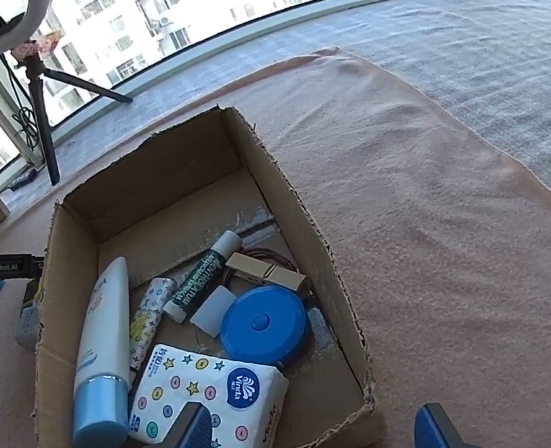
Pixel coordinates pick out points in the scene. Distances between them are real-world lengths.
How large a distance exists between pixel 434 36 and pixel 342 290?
1.578 ft

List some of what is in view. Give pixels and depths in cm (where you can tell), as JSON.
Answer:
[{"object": "round blue tape measure", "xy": [262, 323], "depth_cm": 20.0}, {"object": "brown cardboard box", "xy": [52, 276], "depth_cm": 23.8}, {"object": "blue cap", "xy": [101, 417], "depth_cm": 15.8}, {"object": "tissue pack", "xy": [210, 404]}]

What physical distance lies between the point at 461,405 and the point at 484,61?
410mm

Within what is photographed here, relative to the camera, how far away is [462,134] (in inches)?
11.60

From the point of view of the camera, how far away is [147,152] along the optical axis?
0.303 metres

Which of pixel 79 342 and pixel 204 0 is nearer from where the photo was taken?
pixel 79 342

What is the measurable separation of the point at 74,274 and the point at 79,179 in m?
0.235

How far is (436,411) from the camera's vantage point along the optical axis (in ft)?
0.301

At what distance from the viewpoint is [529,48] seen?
1.326 feet

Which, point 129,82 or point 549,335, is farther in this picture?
point 129,82

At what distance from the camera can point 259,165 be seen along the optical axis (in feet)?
0.885

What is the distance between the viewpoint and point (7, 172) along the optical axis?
0.596 m

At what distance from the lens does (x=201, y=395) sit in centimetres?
16.5

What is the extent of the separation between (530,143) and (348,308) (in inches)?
9.93

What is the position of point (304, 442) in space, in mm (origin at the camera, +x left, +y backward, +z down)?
(-13, -164, 106)

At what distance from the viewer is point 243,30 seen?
629 mm

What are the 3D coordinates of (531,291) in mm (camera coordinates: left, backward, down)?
(-150, -186, 33)

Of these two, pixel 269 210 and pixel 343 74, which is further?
pixel 343 74
